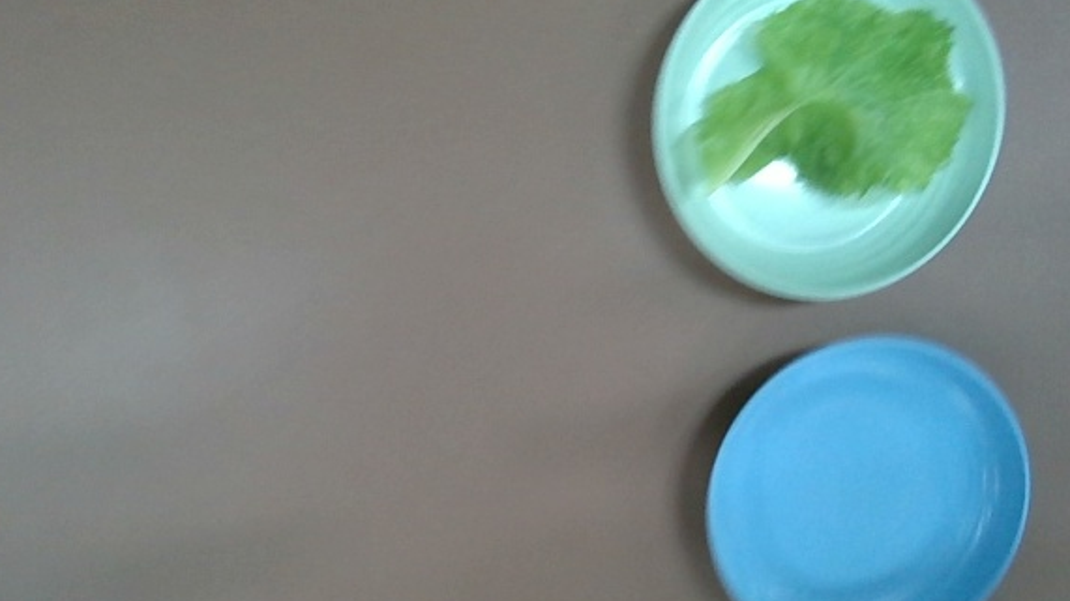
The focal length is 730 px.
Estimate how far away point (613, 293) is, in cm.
43.9
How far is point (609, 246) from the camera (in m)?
0.435
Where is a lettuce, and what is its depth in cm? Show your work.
Pixel: (842, 90)
Edges: (727, 85), (970, 102)
Apparent size = √((970 - 727)² + (102 - 85)²) = 244 px
True size ≈ 13.6 cm
Distance = focal length × true size / apparent size = 730 × 13.6 / 244 = 40.7 cm
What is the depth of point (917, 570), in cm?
45.9
